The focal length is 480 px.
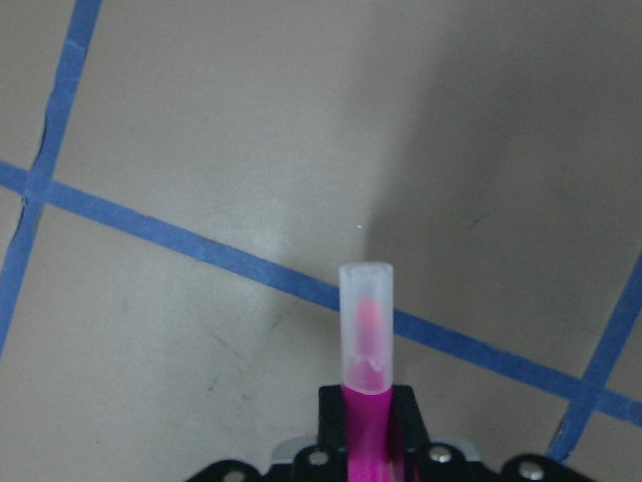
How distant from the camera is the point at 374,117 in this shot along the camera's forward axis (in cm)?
20.2

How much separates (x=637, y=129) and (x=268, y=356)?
18.5cm

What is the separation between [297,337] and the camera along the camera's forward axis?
21.4cm

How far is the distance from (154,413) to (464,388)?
0.461ft

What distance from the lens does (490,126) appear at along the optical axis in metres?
0.201

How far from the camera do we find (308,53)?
7.86 inches

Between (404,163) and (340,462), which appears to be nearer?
(340,462)

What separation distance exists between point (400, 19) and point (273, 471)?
174mm

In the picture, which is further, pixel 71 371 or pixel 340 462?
pixel 71 371

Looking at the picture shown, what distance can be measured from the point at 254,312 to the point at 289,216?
0.150ft

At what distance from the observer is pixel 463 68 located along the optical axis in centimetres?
19.8

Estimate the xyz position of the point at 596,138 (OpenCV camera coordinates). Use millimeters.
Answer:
(116, -43, 200)

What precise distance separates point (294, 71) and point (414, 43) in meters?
0.051

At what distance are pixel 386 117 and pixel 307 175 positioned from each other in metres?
0.041

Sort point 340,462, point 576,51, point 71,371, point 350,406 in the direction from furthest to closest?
point 71,371 > point 576,51 > point 350,406 > point 340,462

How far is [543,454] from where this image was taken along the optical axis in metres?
0.219

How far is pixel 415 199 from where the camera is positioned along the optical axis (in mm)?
205

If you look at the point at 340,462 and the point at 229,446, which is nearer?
the point at 340,462

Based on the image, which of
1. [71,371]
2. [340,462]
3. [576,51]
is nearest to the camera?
[340,462]

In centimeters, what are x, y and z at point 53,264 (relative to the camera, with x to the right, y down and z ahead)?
(-11.7, 1.0, 21.1)

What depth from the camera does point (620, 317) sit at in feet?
0.683

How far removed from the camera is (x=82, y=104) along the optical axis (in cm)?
20.3

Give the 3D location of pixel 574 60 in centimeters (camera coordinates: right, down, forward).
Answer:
(10.4, -7.4, 19.6)
